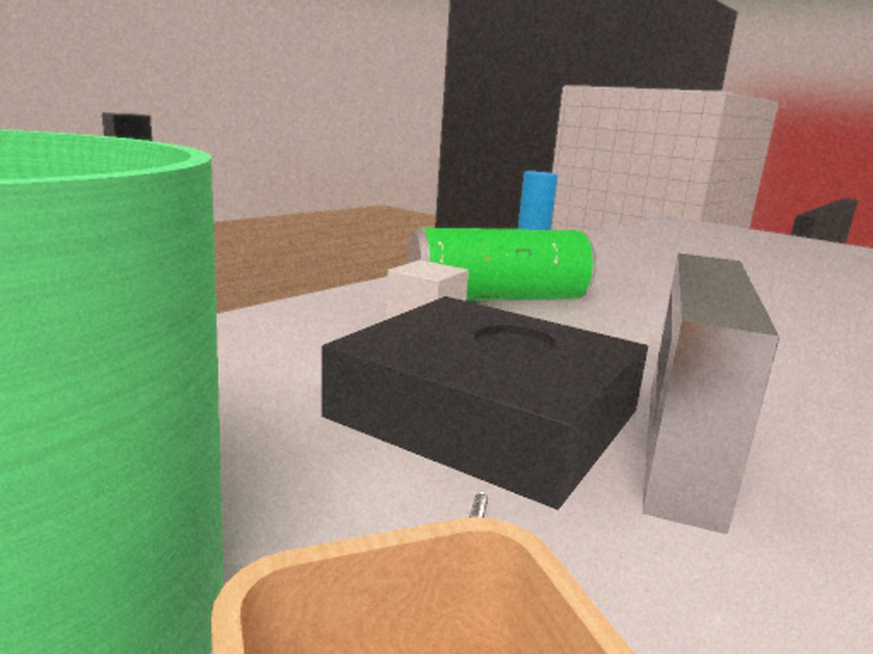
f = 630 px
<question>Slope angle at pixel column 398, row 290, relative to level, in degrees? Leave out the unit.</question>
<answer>90</answer>
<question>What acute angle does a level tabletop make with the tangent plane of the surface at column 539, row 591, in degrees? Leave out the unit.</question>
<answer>90</answer>
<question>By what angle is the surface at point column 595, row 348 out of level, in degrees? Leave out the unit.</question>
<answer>0</answer>
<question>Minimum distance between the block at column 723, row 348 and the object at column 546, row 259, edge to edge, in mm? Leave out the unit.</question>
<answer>141</answer>
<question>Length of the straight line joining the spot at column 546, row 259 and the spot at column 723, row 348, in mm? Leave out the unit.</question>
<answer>257</answer>
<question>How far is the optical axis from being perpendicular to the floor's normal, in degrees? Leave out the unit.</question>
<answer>19</answer>
